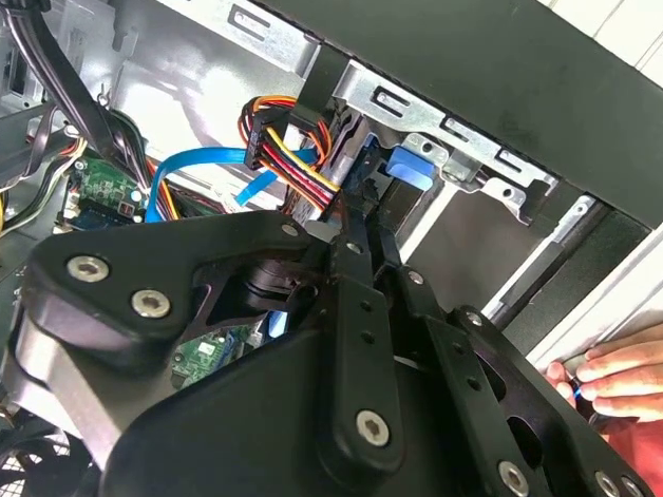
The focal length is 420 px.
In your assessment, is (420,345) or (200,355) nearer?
(420,345)

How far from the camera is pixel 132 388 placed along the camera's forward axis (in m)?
0.068

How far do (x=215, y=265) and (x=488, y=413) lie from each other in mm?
63

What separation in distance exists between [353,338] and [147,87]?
0.277 meters

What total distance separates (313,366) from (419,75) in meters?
0.089

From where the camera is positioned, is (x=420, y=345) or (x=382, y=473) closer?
(x=382, y=473)

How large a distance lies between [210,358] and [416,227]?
0.289m

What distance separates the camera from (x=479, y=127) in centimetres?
12.9

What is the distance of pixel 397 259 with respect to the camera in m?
0.138

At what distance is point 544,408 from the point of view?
3.88 inches

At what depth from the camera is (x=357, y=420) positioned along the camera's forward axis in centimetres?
6.5

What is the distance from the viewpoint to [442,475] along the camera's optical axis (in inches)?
2.83

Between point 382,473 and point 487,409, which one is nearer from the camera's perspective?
point 382,473

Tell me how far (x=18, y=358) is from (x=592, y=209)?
17.0cm

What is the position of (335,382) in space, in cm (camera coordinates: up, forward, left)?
(-2.3, 7.1, -0.1)

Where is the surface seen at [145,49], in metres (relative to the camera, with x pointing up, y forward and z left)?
(0.133, 0.276, 0.124)

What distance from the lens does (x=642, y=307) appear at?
0.386 metres

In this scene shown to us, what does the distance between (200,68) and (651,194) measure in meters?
0.265

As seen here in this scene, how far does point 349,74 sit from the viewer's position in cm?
12.6

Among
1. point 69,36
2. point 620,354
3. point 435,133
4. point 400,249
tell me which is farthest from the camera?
point 620,354

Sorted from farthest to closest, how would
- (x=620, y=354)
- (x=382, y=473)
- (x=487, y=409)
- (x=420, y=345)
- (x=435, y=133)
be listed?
(x=620, y=354) > (x=435, y=133) > (x=420, y=345) > (x=487, y=409) > (x=382, y=473)

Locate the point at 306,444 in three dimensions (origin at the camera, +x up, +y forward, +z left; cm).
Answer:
(-3.1, 6.6, 0.4)

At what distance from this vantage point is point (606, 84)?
12.3 centimetres
